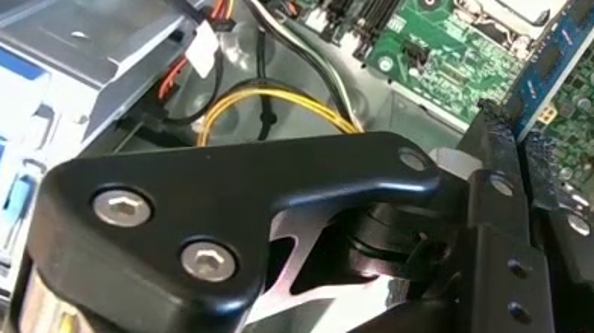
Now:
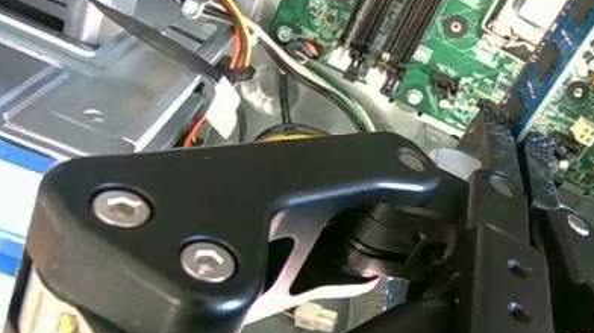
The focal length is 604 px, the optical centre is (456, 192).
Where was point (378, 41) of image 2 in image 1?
[354, 7]
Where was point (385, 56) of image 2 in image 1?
[361, 22]
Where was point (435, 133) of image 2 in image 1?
[403, 101]
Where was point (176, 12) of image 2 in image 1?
out of view
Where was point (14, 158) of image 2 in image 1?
[4, 63]
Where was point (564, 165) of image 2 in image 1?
hidden
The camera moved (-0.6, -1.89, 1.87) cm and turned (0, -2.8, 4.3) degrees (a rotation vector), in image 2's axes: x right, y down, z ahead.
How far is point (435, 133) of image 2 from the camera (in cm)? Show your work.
Same point in image 1: (403, 101)
Lens distortion: small
With the camera's turn undone = (403, 101) rotated by (0, 2.8, -4.3) degrees = (426, 104)
Shift in y = 104 − 133 = -29 px
Pixels from centre = 104 − 192 = -88 px
Depth = (focal length × move down − pixels from centre × move ahead) / shift = (604 × (-1.89) − (-88) × 1.87) / (-29) = (-1141.56 − (-164.56)) / (-29) = -977 / (-29) = 33.7 cm
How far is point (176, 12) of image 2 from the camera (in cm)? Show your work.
Same point in image 1: out of view, so can't triangulate
Depth ≈ 26.3 cm
